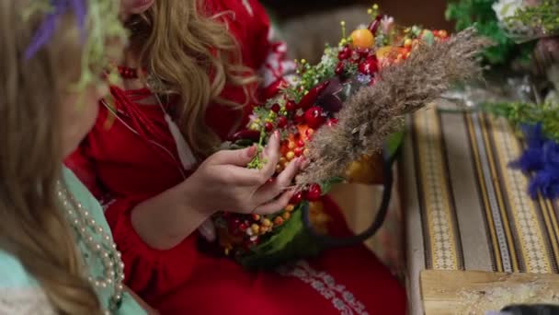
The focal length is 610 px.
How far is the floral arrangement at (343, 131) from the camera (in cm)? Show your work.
Edges: (415, 25), (255, 269)
Physical size ≈ 31.2 cm
Size in the image = √((415 - 255)² + (269 - 25)²) = 292 px
Distance from the camera = focal length · physical size / size in the image = 610 · 31.2 / 292 = 65.2 cm
